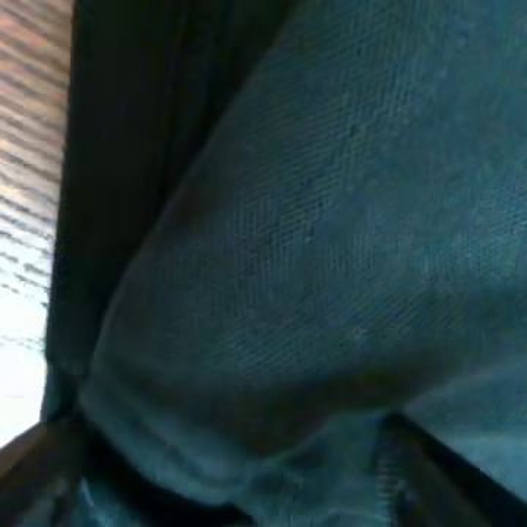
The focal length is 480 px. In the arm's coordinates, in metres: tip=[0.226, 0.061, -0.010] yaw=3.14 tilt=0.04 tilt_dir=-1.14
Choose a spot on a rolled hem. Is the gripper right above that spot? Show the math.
Rolled hem: pixel (199, 470)
Where the gripper would land: (231, 432)
Gap right in the image ≈ -0.007 m
Gap up in the image ≈ -0.010 m
Image right, in the arm's axes = (cos(yaw), sin(yaw)) = (cos(3.14), sin(3.14)) = (-1.000, 0.002)
Image up, in the arm's axes = (-sin(yaw), cos(yaw)) = (-0.002, -1.000)
Move = gap right * image right + gap up * image up = -0.007 * (-1.000, 0.002) + (-0.010) * (-0.002, -1.000) = (0.007, 0.010) m
Goal = tip + move = (0.226, 0.061) + (0.007, 0.010) = (0.233, 0.071) m
Distance to move = sqrt(0.007^2 + 0.010^2) = 0.012 m
Lined up (within 0.02 m)? 0.012 < 0.02, so yes
